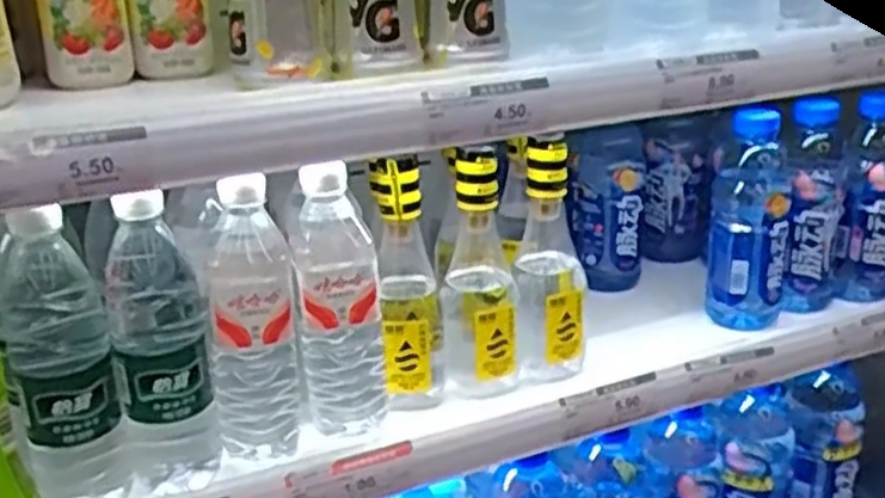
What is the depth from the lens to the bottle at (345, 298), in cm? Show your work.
Edges: (326, 161), (354, 435)
Physical size across the line of sight ≈ 21.4 cm
Size in the image = √((354 - 326)² + (435 - 161)²) = 275 px
Focal length ≈ 880 px
Depth = focal length × physical size / size in the image = 880 × 21.4 / 275 = 68.5 cm
